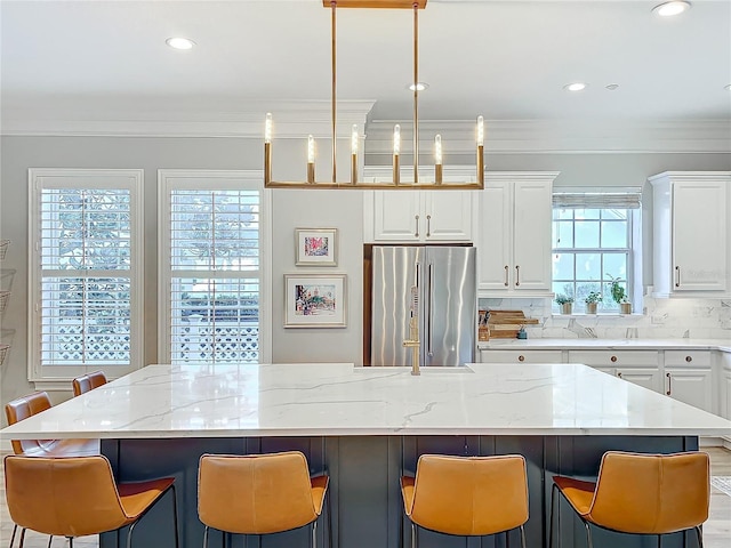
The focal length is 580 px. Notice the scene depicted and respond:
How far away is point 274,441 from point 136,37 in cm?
230

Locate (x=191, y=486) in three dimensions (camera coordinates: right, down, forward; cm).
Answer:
(-70, 86, 231)

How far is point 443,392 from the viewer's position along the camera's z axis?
2.65 metres

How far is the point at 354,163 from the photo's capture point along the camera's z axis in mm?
2643

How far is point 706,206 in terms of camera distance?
15.6 feet

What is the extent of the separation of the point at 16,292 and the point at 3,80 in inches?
63.3

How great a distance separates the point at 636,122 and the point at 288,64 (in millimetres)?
3087

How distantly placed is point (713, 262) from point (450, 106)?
2534mm

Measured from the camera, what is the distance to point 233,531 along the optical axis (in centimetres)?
194

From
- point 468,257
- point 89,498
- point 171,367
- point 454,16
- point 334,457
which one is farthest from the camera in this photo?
point 468,257

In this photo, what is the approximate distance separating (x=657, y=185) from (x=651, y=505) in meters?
3.82

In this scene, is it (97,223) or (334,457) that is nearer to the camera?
(334,457)

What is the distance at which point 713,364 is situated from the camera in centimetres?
455

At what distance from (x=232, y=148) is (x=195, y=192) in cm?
44

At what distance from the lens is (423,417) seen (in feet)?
7.18

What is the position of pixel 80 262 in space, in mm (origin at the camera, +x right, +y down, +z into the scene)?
(-2203, -93, 4445)

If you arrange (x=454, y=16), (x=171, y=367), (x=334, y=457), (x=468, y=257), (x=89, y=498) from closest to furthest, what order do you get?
(x=89, y=498)
(x=334, y=457)
(x=454, y=16)
(x=171, y=367)
(x=468, y=257)

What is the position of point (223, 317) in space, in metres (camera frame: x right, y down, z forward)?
(-1.10, 0.34, 4.46)

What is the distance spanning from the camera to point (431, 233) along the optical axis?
459 cm

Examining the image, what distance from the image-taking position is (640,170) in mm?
5109

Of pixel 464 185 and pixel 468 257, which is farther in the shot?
pixel 468 257

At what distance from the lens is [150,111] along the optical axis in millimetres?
4398

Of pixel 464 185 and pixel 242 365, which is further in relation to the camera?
pixel 242 365
